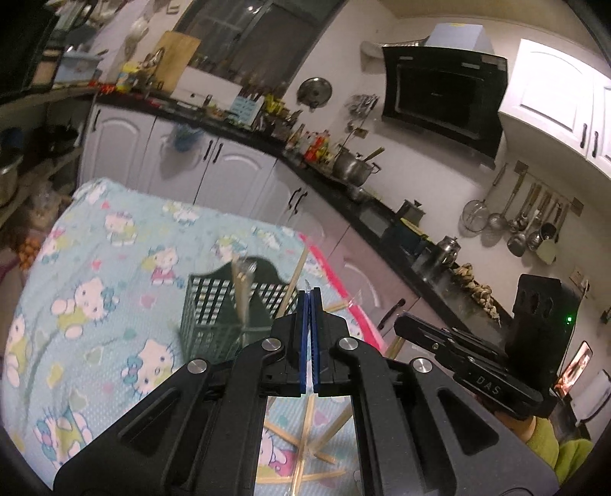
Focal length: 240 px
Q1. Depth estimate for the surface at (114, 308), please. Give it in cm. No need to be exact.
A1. 27 cm, roughly.

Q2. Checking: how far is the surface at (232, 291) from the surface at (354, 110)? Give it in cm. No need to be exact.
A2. approx 194 cm

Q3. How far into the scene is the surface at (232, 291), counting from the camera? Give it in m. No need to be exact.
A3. It's roughly 0.32 m from the lens.

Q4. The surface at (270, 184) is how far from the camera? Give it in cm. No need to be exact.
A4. It's about 147 cm away.

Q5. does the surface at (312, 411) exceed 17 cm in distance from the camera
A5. Yes

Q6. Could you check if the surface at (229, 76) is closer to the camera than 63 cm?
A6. No

